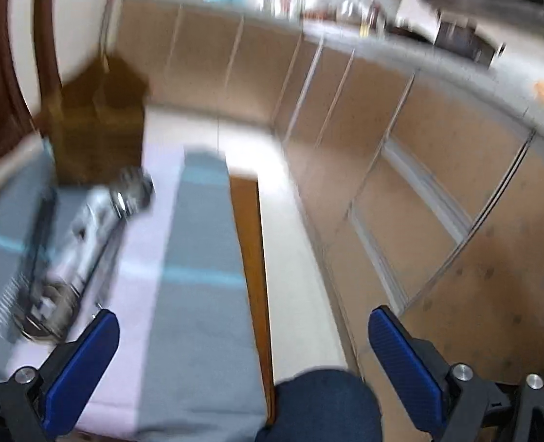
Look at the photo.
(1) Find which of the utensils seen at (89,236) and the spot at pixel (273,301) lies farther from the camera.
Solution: The spot at pixel (273,301)
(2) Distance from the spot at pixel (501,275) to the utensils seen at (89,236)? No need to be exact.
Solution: Roughly 63cm
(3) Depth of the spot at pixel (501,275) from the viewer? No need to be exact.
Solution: Roughly 40cm
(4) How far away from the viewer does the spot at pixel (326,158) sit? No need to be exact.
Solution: Roughly 114cm
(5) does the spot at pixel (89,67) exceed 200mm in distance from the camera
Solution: Yes
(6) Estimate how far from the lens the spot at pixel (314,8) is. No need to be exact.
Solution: Roughly 148cm
